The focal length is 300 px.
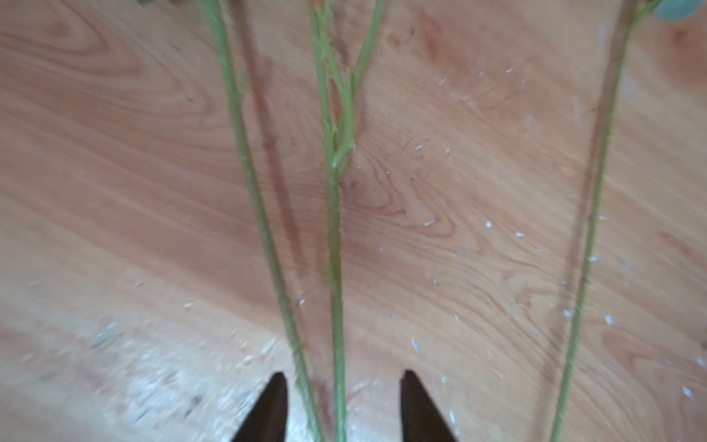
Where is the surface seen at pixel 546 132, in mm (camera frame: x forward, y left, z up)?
(175, -108, 47)

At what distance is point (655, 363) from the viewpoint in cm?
18.4

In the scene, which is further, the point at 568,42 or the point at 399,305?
the point at 568,42

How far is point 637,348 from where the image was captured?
18.2 centimetres

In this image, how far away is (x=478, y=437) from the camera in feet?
0.532

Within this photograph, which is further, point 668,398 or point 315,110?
point 668,398

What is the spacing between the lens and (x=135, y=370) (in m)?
0.132

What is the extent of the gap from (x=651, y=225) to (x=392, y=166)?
160mm

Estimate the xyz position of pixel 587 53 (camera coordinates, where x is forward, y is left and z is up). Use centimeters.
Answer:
(18.2, -13.6, 9.2)

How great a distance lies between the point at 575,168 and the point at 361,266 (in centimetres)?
13.3

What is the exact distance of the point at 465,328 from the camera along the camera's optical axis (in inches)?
6.40

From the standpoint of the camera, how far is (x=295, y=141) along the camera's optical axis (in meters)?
0.148

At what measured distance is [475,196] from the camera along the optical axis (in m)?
0.166

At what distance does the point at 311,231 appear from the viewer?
0.486 ft

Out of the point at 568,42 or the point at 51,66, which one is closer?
the point at 51,66

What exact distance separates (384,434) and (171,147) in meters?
0.165

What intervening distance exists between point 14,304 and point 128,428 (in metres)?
0.070

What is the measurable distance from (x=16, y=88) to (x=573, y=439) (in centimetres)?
31.7

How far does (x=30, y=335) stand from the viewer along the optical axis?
0.124 metres

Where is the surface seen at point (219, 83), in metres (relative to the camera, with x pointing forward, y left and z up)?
(0.141, 0.064, 0.062)
